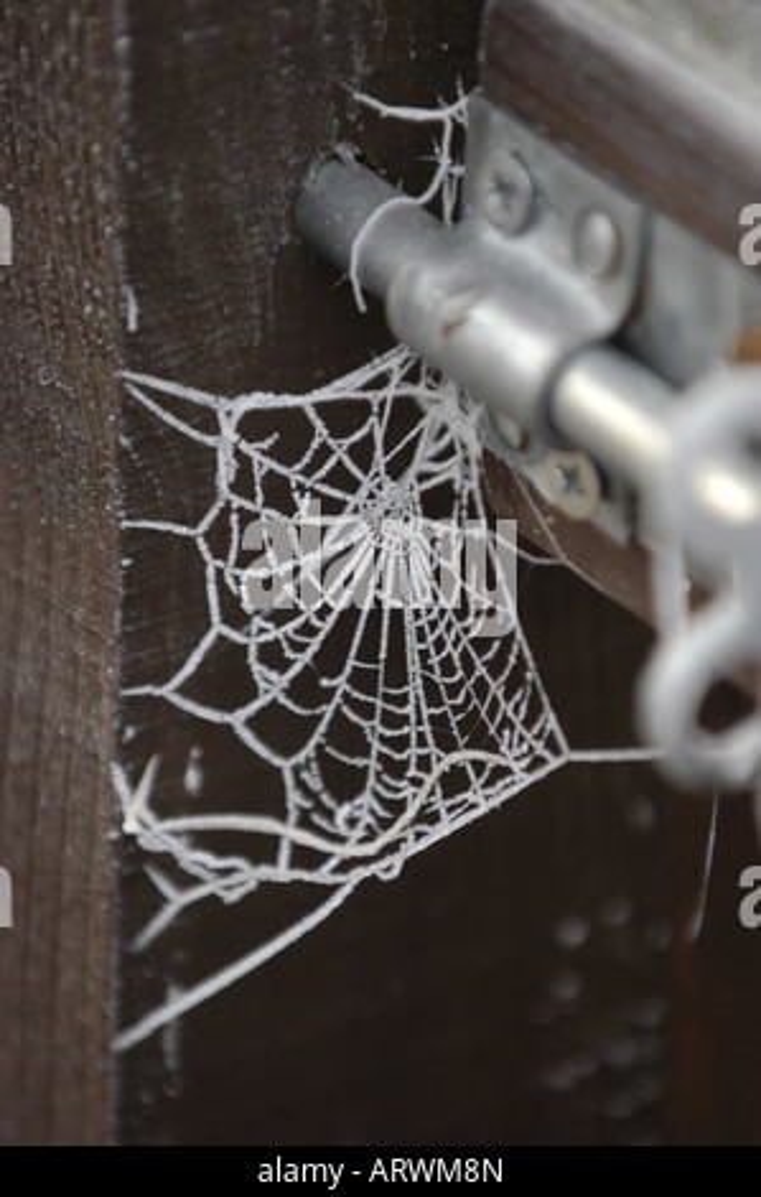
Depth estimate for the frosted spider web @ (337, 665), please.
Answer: Approximately 35.3cm
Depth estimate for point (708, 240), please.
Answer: Approximately 30.0cm
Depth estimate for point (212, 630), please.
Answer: Approximately 34.2cm
